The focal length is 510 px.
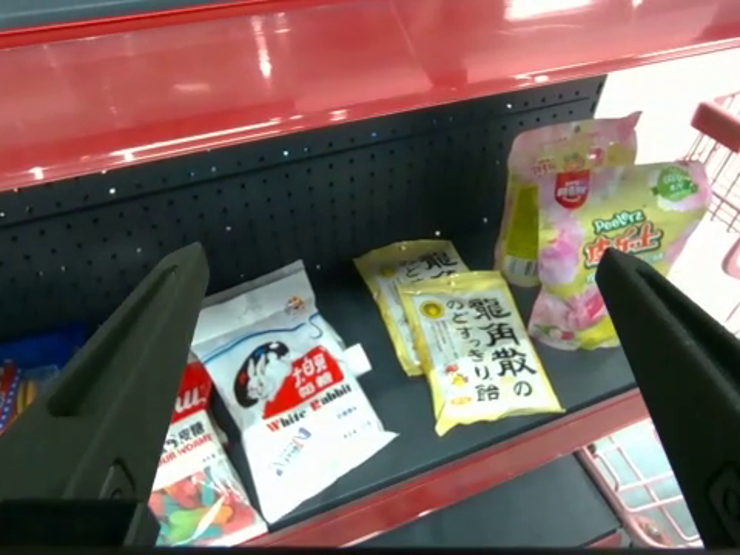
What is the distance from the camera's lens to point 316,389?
49.0 cm

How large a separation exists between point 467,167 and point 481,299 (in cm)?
17.4

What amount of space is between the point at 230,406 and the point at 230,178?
0.234 m

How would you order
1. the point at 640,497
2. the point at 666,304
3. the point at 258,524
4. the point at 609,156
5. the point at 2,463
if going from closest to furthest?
the point at 2,463 < the point at 666,304 < the point at 258,524 < the point at 609,156 < the point at 640,497

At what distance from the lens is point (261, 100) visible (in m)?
0.160

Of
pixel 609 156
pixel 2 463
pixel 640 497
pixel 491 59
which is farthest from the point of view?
pixel 640 497

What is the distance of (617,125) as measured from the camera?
553mm

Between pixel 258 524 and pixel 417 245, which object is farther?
pixel 417 245

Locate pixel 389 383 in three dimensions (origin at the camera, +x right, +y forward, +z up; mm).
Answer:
(21, 534, -113)

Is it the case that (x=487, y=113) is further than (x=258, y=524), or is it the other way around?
(x=487, y=113)

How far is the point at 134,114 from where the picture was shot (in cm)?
15.0

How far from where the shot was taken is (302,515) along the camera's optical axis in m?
0.446

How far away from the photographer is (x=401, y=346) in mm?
561

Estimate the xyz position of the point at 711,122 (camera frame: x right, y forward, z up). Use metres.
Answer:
(0.370, 0.546, 0.168)

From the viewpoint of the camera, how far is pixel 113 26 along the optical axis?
0.465 feet

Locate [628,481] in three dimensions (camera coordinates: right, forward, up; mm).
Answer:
(442, 853, -350)

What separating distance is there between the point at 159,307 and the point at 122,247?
479mm

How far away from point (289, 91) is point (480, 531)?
2.658 ft

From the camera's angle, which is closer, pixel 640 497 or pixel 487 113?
pixel 487 113

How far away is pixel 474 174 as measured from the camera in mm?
654

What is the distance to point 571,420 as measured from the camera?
0.517m

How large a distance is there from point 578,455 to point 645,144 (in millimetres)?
542

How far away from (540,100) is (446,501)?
1.569ft
